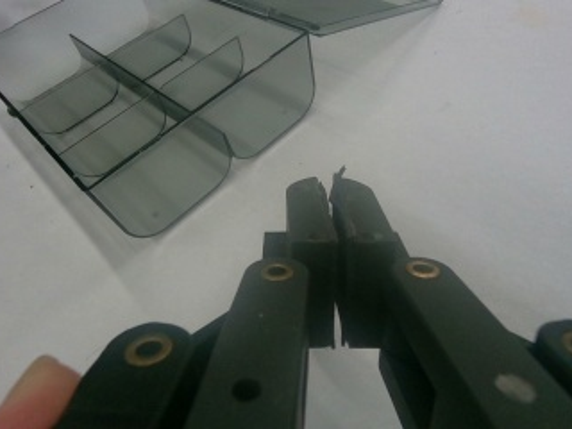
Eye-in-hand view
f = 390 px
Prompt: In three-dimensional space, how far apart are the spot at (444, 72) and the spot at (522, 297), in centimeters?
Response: 13.6 centimeters

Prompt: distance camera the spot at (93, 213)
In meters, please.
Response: 0.201 meters

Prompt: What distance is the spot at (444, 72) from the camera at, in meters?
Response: 0.215 meters

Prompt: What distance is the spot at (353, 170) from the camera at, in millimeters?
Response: 185 millimeters

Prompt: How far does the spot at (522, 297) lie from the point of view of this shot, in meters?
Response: 0.136 meters

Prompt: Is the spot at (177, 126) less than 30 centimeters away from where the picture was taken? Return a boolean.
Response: True

